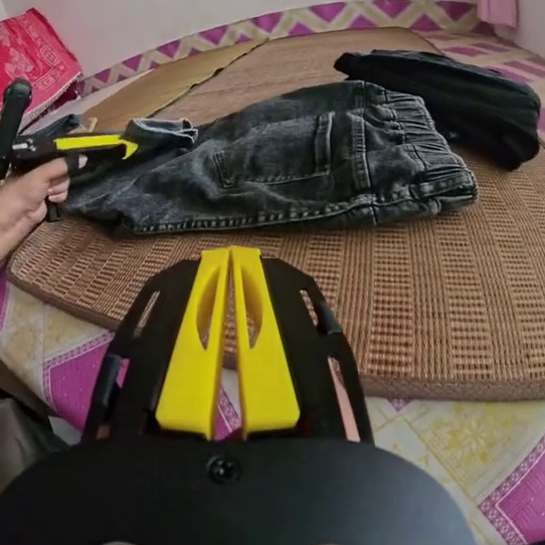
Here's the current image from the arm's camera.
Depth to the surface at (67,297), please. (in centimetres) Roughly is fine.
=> approximately 38 cm
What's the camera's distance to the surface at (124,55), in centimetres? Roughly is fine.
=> approximately 219 cm
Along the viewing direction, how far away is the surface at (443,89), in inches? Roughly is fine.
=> approximately 20 in
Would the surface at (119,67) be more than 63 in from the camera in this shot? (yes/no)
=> yes
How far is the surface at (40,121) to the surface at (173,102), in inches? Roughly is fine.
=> approximately 102 in
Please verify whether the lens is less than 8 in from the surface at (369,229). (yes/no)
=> no
